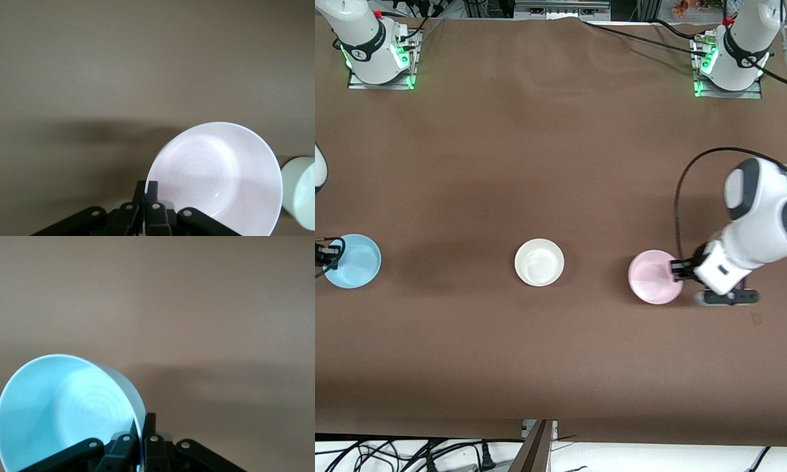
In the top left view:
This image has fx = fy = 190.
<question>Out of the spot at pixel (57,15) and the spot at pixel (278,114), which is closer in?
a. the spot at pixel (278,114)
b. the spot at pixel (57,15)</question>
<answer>b</answer>
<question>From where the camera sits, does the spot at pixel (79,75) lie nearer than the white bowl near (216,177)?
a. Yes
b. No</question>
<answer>b</answer>
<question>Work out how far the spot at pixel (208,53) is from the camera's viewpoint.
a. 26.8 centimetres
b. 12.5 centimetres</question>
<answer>a</answer>
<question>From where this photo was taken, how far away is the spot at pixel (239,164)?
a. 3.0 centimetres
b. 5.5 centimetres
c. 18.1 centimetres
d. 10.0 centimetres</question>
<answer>c</answer>
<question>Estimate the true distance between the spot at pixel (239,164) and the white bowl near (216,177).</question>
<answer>2.7 centimetres</answer>
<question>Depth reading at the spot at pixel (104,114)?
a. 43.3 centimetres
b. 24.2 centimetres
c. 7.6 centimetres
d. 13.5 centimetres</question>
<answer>b</answer>
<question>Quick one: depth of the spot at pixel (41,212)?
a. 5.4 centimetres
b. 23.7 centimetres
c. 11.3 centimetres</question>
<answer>b</answer>
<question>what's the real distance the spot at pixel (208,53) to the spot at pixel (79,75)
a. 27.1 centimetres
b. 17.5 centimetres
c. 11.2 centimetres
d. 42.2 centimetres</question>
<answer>b</answer>
